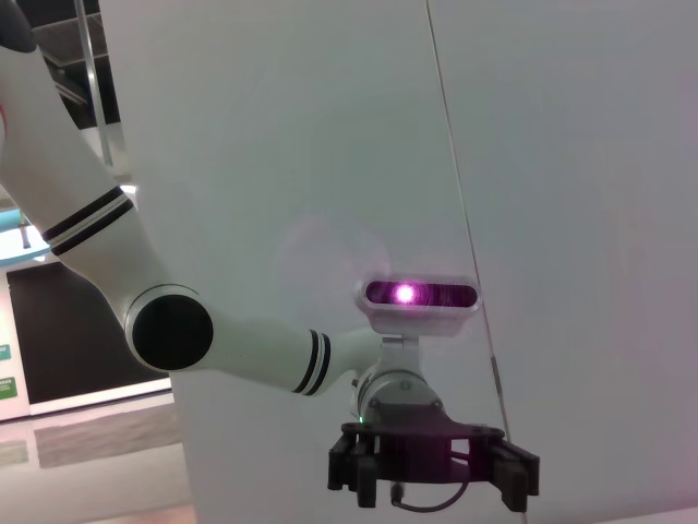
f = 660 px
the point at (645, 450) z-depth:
0.775 m
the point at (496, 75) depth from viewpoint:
0.776 m
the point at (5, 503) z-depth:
3.997 m
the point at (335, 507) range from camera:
0.810 m
